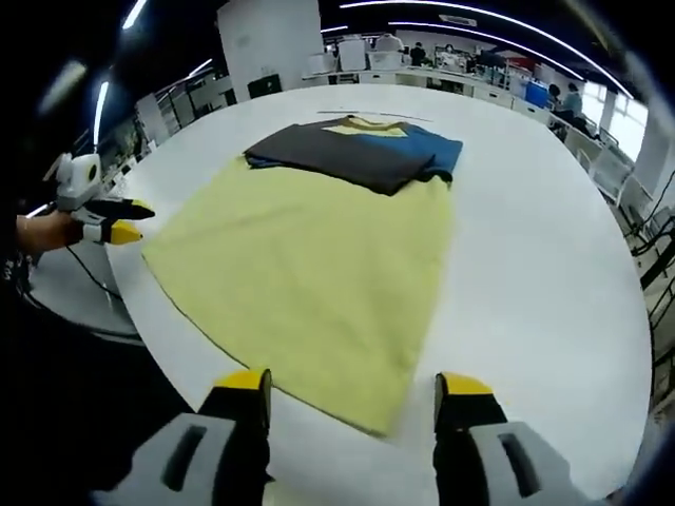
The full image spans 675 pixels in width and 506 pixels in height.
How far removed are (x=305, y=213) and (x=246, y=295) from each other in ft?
0.317

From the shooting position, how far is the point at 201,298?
0.162 metres

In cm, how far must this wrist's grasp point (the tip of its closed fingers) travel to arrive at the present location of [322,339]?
3.1

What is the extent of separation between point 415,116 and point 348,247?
16.24 inches

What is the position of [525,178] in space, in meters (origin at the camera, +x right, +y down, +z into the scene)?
(0.261, -0.137, 0.230)

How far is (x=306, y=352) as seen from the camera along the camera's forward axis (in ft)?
0.428

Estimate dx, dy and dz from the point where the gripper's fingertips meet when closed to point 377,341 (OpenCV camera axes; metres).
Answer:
(0.006, -0.013, 0.003)

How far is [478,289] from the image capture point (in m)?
0.143

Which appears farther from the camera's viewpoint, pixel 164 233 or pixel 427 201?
pixel 164 233

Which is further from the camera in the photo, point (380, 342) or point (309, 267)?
point (309, 267)

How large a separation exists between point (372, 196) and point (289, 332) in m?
0.150

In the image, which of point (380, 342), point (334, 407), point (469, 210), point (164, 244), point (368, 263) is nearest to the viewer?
point (334, 407)

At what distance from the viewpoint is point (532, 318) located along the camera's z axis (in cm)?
12.2

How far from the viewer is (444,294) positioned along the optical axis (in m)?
0.144

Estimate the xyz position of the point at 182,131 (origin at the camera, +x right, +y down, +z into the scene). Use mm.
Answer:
(-1150, -973, 987)

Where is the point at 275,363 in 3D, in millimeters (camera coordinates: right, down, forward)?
(-46, 58, 127)

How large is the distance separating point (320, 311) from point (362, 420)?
0.246 feet

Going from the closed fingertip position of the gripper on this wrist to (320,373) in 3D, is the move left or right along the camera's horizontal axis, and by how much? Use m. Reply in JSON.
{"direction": "left", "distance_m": 0.028}

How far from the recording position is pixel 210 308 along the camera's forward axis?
0.509 ft

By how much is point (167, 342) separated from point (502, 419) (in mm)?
233

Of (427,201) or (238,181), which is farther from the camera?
(238,181)

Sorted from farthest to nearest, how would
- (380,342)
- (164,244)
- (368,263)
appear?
(164,244)
(368,263)
(380,342)

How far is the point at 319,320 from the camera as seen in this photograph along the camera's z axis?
14.2cm

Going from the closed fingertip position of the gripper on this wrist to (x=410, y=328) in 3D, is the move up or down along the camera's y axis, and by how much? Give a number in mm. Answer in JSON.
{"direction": "up", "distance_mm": 19}

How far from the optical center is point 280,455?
0.300 ft

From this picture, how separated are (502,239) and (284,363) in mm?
205

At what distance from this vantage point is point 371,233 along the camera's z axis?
18.2 centimetres
